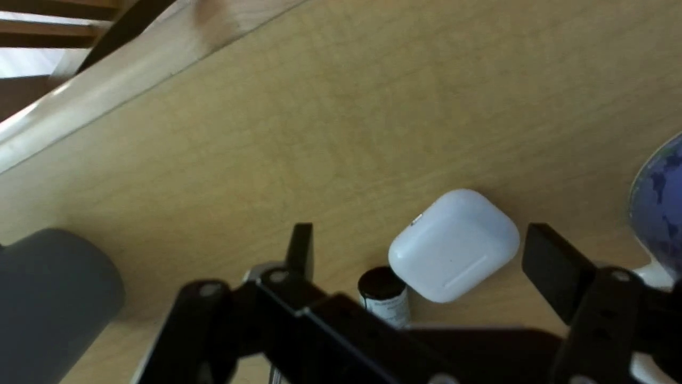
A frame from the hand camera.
Along the camera's viewing axis, the surface at (240, 181) is 20.9 centimetres out.
Seen from the camera, the surface at (513, 368) lies at a depth of 8.4 centimetres.
Seen from the camera, of the surface at (583, 36) and the surface at (252, 138) the further one is the surface at (252, 138).
The distance from the camera to the surface at (530, 268) comes out to 15.6 centimetres.
The distance from the camera to the surface at (574, 37) is 15.2 centimetres.
The surface at (660, 169) appears at a camera distance of 16.1 centimetres.
